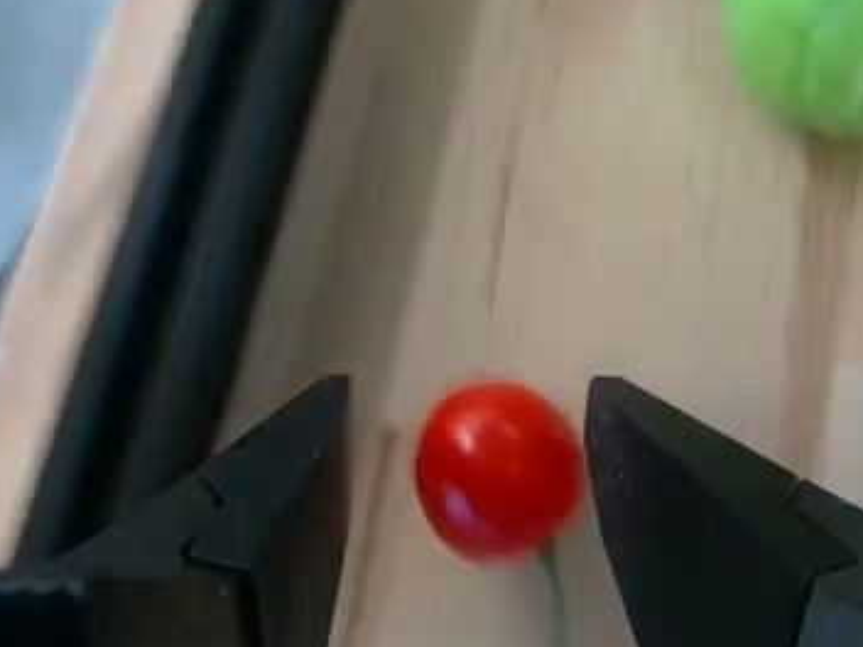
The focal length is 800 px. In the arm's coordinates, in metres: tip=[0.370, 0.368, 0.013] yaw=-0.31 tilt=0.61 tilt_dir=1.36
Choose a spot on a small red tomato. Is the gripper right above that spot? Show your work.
Small red tomato: at (496, 469)
Going straight down, the gripper lands at: (486, 418)
Error right in the image: about 0.000 m
Error up in the image: about -0.007 m
Image right, in the arm's axes = (cos(yaw), sin(yaw)) = (cos(-0.31), sin(-0.31)) = (0.952, -0.305)
Image up, in the arm's axes = (-sin(yaw), cos(yaw)) = (0.305, 0.952)
Move = error right * image right + error up * image up = 0.000 * (0.952, -0.305) + (-0.007) * (0.305, 0.952) = (-0.002, -0.007) m
Goal = tip + move = (0.370, 0.368) + (-0.002, -0.007) = (0.368, 0.361) m
Distance to move = sqrt((-0.002)^2 + (-0.007)^2) = 0.007 m
Lined up (within 0.02 m)? 0.007 < 0.02, so yes
